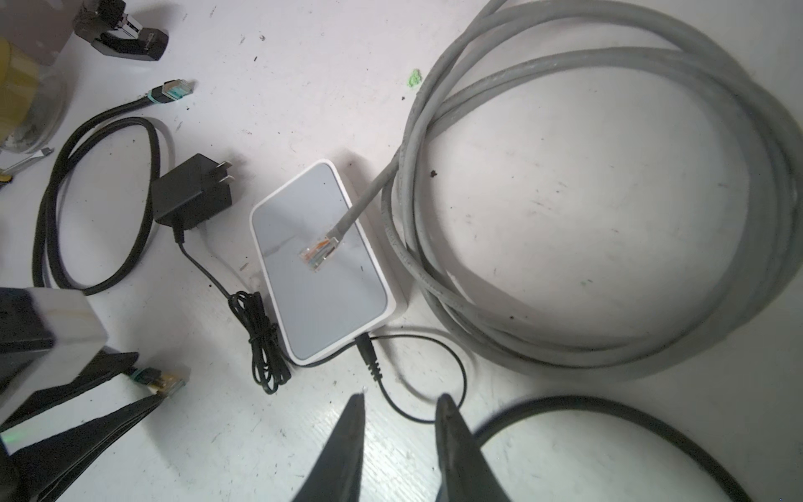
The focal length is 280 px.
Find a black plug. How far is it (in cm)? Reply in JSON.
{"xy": [190, 194], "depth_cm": 20.4}
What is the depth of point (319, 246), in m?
0.134
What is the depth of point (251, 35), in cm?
25.6
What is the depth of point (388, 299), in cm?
14.8
